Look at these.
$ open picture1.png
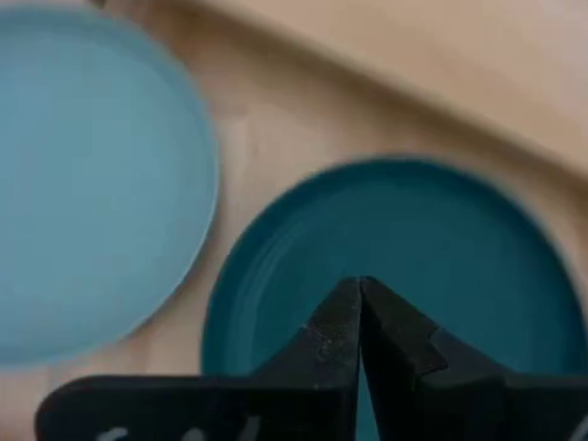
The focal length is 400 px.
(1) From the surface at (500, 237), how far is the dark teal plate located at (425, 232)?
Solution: 46 mm.
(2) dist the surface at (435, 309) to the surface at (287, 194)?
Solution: 106 mm.
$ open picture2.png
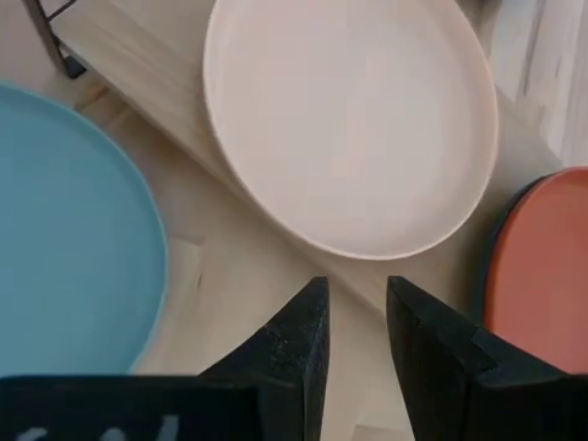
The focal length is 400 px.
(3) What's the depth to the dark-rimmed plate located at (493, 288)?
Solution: 227 mm.
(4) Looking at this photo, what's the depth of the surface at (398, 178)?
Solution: 257 mm.
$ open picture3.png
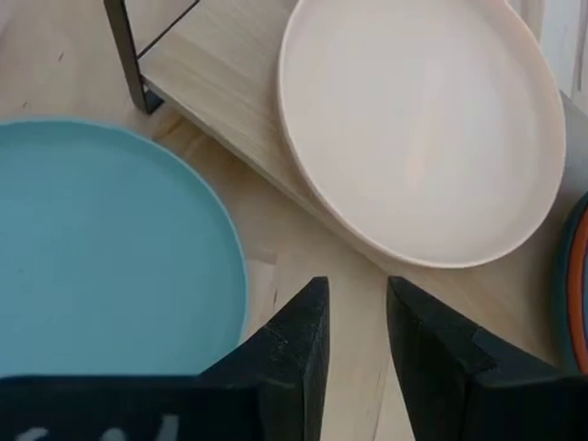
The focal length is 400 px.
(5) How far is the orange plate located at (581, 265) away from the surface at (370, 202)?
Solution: 126 mm.
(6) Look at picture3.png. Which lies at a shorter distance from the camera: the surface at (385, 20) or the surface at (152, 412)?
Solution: The surface at (152, 412).
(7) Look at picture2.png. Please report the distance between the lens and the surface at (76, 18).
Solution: 202 mm.
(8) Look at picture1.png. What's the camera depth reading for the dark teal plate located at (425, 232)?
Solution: 225 mm.
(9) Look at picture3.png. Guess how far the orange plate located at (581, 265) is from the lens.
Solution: 212 mm.
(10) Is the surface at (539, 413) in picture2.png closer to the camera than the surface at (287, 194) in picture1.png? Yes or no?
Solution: Yes.
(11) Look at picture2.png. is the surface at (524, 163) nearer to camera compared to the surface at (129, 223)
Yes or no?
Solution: No.
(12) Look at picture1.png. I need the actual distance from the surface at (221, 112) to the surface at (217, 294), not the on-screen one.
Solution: 102 mm.
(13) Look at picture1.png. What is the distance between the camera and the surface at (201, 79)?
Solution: 232 mm.
